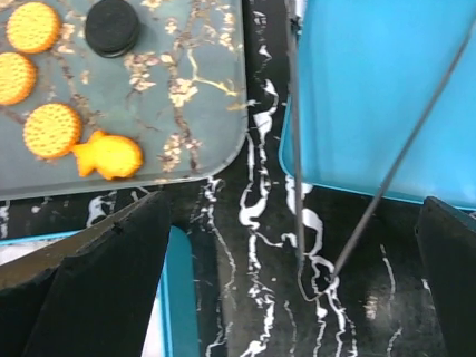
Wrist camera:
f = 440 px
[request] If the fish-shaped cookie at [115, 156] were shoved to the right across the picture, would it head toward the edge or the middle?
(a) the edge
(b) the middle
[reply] b
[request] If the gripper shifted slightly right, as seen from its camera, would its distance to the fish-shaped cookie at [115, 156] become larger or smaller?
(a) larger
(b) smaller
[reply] a
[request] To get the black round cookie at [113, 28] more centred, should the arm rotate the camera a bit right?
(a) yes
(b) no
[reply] b
